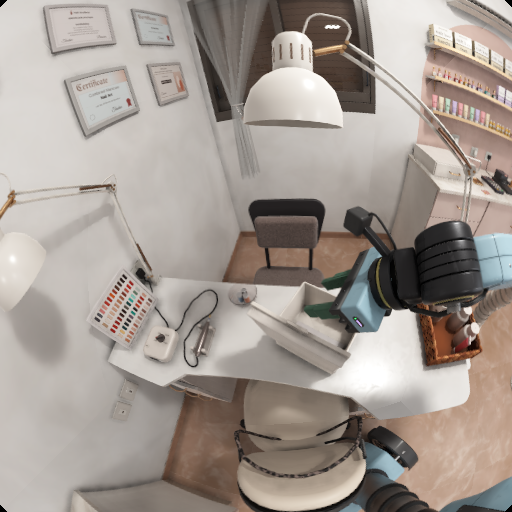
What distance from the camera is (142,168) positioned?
2.721 ft

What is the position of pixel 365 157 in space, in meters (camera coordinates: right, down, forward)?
(0.832, -0.748, 1.369)

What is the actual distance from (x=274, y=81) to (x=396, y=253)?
267 millimetres

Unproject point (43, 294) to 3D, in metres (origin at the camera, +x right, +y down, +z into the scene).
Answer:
(-0.639, 0.116, 0.413)

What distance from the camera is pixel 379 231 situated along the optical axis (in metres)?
1.834

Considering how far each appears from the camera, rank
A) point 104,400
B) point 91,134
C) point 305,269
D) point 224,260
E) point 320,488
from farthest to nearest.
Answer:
point 224,260, point 305,269, point 104,400, point 91,134, point 320,488

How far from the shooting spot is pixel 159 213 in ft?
3.231

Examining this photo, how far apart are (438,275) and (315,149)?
5.096 ft

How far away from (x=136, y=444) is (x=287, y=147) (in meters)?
2.106

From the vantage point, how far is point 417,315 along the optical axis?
1.845 ft

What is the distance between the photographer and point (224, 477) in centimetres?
78.7

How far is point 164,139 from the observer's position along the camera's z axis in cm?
94.6

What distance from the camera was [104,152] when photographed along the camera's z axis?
607 millimetres

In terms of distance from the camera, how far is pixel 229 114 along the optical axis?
4.403 feet

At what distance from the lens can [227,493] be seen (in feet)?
2.303

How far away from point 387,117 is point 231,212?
5.065ft

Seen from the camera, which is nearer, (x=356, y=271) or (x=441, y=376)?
(x=356, y=271)

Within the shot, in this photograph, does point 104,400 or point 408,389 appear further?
point 104,400

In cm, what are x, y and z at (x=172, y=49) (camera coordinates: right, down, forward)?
(-50.4, -124.6, 79.6)

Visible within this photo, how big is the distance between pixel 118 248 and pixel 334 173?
154.7cm

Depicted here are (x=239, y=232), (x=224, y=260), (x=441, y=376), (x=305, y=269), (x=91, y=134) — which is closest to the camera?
(x=441, y=376)

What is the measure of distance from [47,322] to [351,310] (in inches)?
30.86

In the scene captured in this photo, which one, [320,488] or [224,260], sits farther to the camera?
[224,260]
